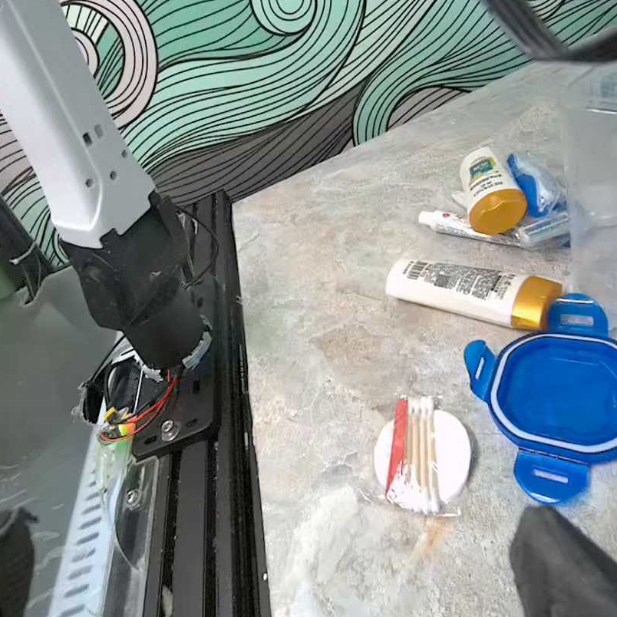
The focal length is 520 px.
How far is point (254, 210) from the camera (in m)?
0.663
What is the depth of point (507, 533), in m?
0.265
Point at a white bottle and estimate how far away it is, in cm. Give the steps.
Location: (506, 298)
Edges: (388, 274), (548, 306)
Size in the image = √((548 − 388)² + (306 − 274)²) = 163 px
True size ≈ 11.5 cm
Depth = focal length × true size / size in the image = 520 × 11.5 / 163 = 36.7 cm
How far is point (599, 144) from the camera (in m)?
0.289
